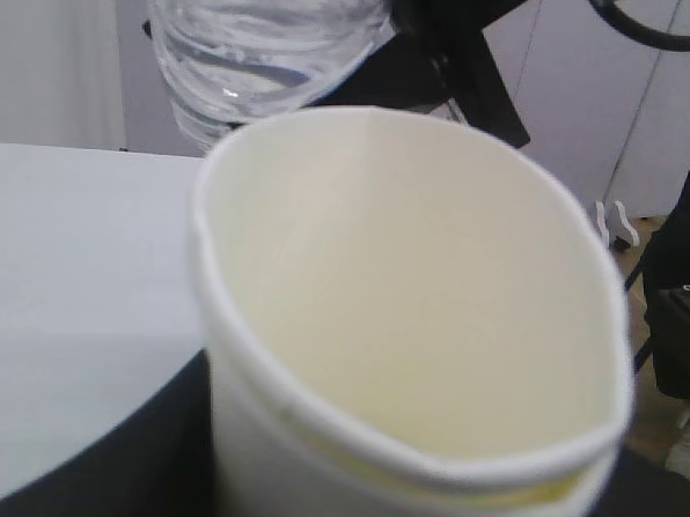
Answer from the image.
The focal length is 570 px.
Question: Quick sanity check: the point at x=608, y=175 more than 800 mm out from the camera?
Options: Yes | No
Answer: Yes

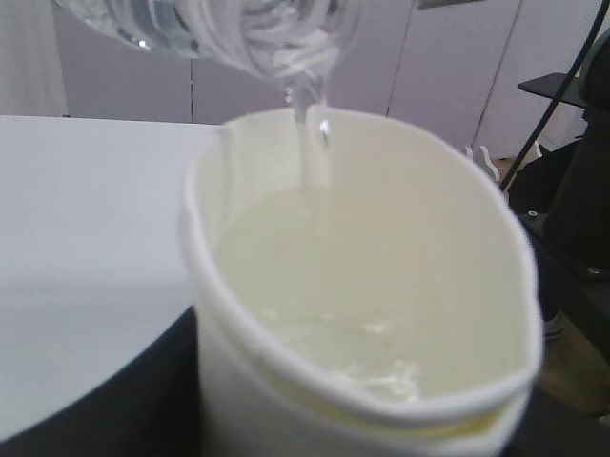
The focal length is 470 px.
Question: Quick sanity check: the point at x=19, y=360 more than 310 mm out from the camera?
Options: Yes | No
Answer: No

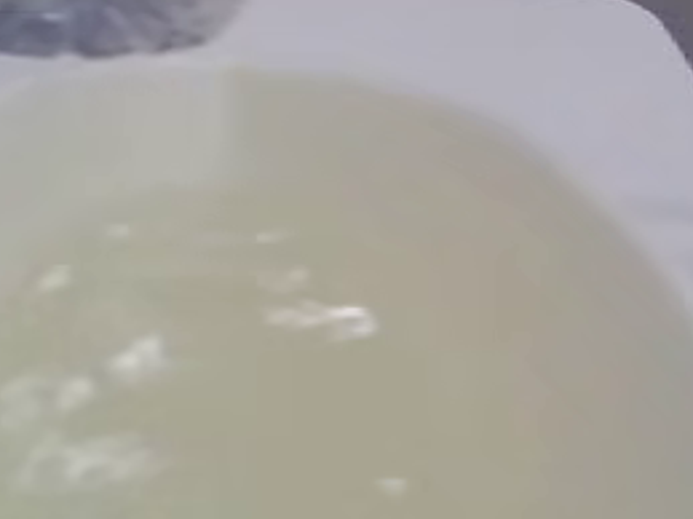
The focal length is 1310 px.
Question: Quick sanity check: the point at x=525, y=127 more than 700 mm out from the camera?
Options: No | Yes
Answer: No

